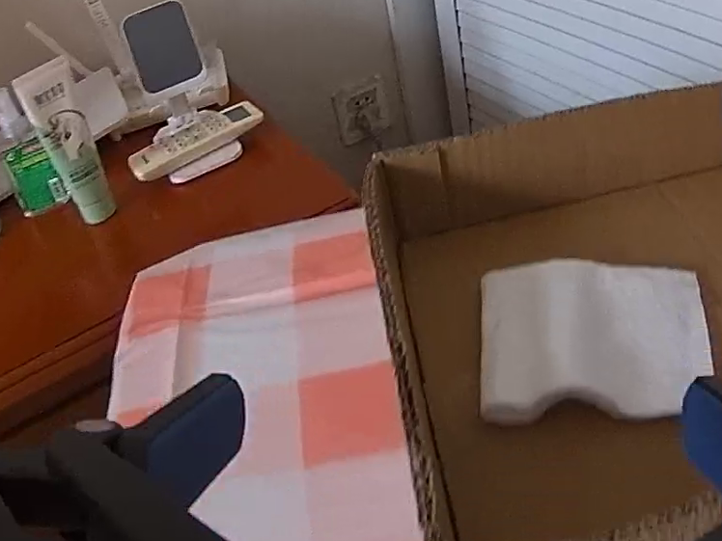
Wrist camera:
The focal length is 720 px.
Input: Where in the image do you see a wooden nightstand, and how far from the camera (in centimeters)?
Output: x=87, y=278, 54.0 centimeters
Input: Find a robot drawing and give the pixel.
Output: robot drawing not visible
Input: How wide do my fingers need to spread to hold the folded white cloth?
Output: 10.8 centimeters
